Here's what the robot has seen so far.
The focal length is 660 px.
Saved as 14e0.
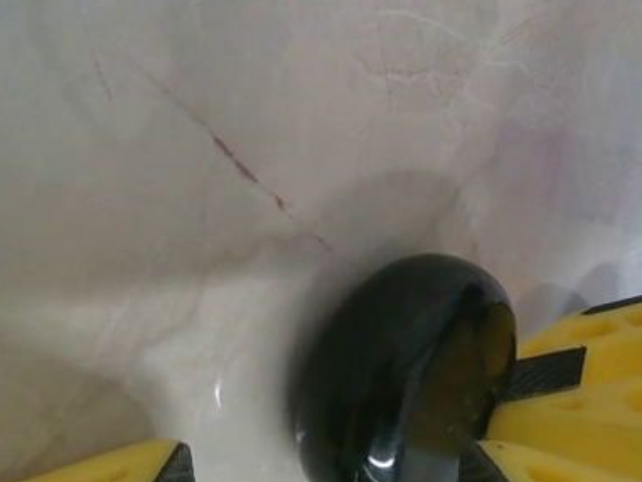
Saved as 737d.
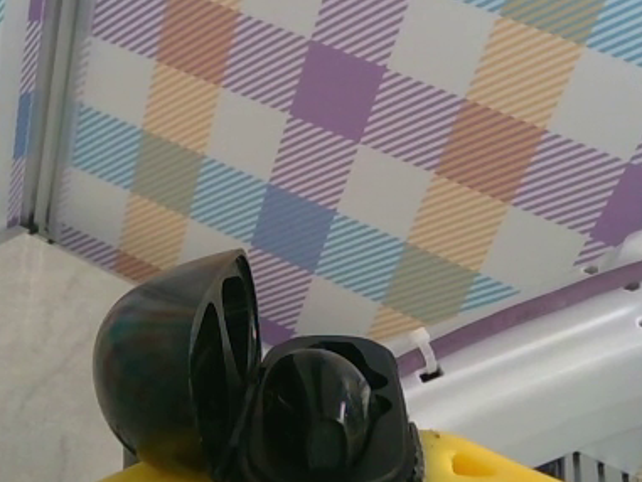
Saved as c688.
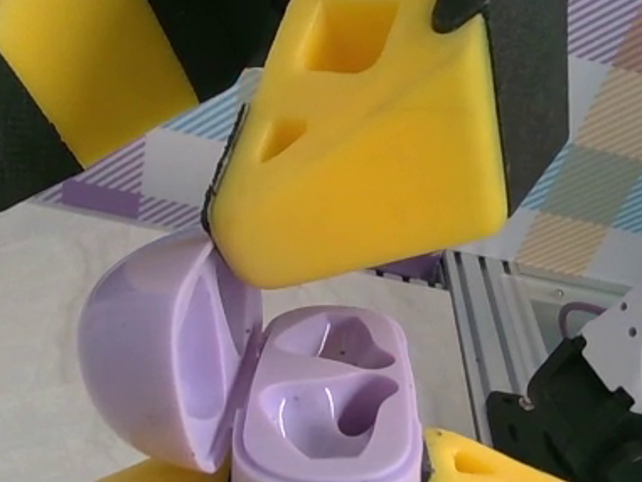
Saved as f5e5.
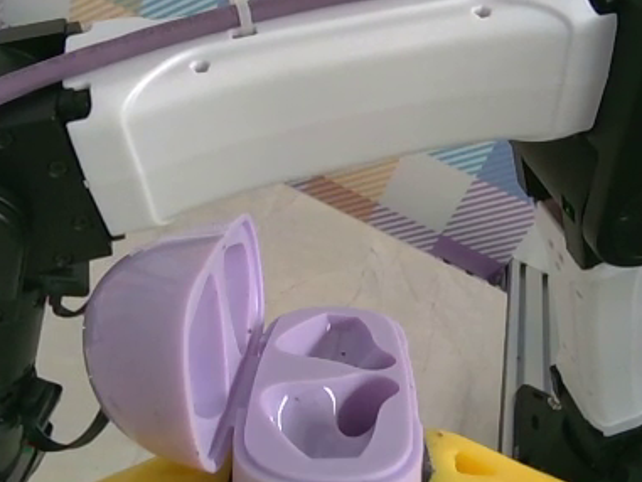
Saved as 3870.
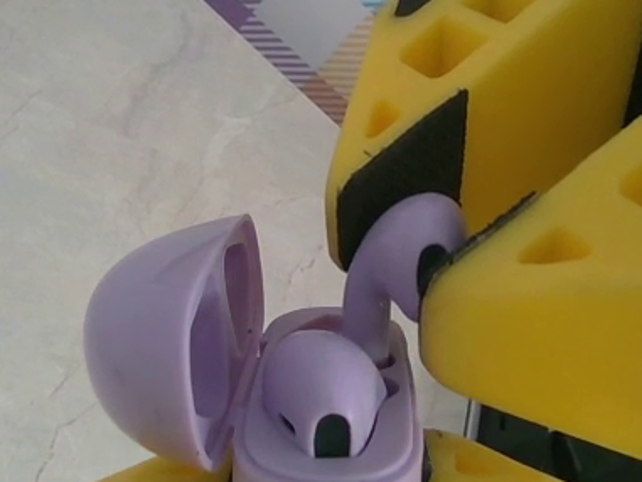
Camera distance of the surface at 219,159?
50.0 cm
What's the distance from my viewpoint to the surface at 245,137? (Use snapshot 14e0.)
8.9 cm
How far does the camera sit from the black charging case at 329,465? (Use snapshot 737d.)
6.8 cm
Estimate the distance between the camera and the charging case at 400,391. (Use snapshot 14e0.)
10.0 cm
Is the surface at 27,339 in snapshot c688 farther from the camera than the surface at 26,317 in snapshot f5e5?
Yes
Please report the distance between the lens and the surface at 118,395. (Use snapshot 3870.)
6.9 cm
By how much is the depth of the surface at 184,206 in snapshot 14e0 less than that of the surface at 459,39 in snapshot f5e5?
12.5 cm
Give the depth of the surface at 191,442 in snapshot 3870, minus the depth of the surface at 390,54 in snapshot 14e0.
-3.7 cm
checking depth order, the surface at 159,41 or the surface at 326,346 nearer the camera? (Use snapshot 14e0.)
The surface at 159,41
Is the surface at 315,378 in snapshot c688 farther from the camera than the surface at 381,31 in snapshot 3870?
No
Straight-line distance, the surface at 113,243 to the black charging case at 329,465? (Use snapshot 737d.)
87.5 cm
